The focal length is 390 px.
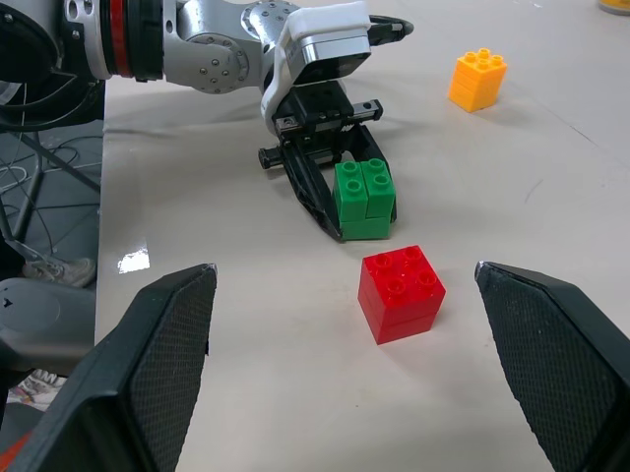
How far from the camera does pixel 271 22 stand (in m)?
0.271

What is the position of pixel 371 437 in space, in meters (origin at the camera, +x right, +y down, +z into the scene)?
(0.026, 0.093, 0.181)

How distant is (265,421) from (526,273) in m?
0.147

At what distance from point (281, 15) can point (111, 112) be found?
19.6 centimetres

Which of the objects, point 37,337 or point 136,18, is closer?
point 136,18

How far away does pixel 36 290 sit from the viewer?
1.415ft

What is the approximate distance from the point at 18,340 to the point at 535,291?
0.488m

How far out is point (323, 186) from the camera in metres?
0.255

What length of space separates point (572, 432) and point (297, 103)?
221 mm

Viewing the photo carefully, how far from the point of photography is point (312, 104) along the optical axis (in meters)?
0.247

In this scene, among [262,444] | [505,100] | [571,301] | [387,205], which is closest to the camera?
[571,301]

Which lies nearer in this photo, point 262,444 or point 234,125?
point 262,444

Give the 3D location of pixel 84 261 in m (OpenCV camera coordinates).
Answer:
(-0.621, 0.067, 1.041)

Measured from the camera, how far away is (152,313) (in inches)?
2.70

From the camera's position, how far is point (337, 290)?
235 millimetres

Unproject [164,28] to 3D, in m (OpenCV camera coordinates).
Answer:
(-0.099, -0.137, 0.255)

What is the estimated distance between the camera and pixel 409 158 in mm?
320

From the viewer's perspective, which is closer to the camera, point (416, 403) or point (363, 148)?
point (416, 403)

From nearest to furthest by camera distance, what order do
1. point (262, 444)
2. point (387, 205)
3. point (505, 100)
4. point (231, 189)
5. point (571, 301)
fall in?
point (571, 301) → point (262, 444) → point (387, 205) → point (231, 189) → point (505, 100)

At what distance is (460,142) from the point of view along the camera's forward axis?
335mm

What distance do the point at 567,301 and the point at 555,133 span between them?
33.6 centimetres

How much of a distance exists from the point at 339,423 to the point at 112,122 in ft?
1.065

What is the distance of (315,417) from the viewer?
0.188 m
